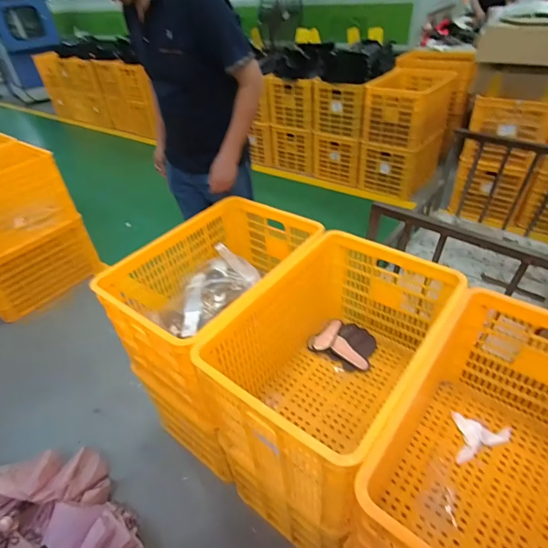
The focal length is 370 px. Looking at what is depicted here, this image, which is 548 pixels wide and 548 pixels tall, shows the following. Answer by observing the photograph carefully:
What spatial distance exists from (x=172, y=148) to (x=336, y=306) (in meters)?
0.87

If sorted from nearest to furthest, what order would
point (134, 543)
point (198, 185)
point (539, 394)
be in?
point (539, 394) < point (134, 543) < point (198, 185)

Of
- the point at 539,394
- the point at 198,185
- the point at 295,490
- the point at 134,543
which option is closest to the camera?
the point at 295,490

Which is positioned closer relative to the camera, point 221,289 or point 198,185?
point 221,289

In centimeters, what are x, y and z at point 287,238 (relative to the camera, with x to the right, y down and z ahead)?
(4.7, -12.5, 128.8)

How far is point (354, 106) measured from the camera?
8.427ft

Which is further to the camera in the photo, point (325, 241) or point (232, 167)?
point (232, 167)

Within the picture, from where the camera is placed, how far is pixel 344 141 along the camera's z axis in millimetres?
2769

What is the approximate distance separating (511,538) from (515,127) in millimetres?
2012

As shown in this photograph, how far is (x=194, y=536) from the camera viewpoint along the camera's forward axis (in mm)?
1178

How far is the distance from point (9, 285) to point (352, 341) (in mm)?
1837

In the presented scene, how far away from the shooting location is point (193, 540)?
1171 mm

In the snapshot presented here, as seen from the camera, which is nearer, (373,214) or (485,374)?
(485,374)

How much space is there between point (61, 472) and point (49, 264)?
1268mm

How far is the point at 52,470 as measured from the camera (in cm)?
124.2

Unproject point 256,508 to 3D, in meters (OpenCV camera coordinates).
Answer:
(-0.056, 0.745, 1.171)

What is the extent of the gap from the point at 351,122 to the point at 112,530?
2.63 metres

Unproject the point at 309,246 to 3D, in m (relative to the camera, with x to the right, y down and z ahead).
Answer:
(0.102, -0.081, 1.071)

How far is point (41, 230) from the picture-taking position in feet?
6.64

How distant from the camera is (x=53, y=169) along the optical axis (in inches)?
76.64

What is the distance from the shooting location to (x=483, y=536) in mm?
821

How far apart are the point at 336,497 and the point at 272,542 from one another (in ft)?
1.83

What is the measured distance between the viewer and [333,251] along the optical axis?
1.13 metres
